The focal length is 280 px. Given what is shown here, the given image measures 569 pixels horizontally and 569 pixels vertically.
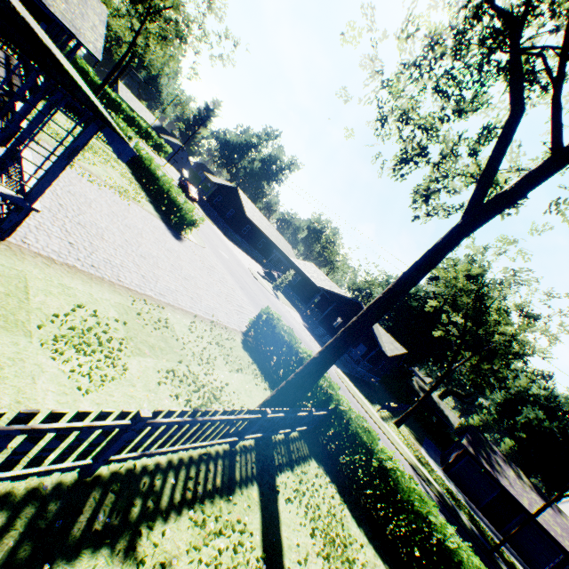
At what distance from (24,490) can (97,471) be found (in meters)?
0.90

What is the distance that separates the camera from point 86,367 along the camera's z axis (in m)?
5.44

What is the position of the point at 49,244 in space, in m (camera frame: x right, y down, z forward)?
(-6.23, -1.07, 7.54)

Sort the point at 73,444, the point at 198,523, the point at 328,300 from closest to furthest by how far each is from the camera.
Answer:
1. the point at 73,444
2. the point at 198,523
3. the point at 328,300

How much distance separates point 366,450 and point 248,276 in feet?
71.5

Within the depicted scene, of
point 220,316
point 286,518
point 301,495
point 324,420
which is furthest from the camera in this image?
point 220,316

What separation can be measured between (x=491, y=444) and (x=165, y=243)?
39486 mm

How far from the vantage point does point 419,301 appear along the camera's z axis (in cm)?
5084

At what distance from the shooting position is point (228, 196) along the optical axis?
49312 mm

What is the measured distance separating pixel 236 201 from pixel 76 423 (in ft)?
156

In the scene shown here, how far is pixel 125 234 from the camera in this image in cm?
1227

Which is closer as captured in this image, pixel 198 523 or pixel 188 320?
pixel 198 523

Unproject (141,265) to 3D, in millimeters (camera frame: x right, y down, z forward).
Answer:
(-5541, -742, 11047)

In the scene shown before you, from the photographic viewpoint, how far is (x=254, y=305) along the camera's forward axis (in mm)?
21047

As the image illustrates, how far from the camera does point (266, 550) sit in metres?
5.33

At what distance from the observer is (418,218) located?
9625mm

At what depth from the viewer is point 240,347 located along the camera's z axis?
12.4m

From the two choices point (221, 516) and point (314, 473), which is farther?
point (314, 473)

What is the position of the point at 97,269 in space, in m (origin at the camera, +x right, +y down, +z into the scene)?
(-5.50, -0.43, 8.37)

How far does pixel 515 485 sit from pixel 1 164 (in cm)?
4258

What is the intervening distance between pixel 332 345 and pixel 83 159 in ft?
56.5

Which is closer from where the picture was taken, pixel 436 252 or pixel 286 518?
pixel 286 518

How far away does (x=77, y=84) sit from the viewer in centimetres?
508
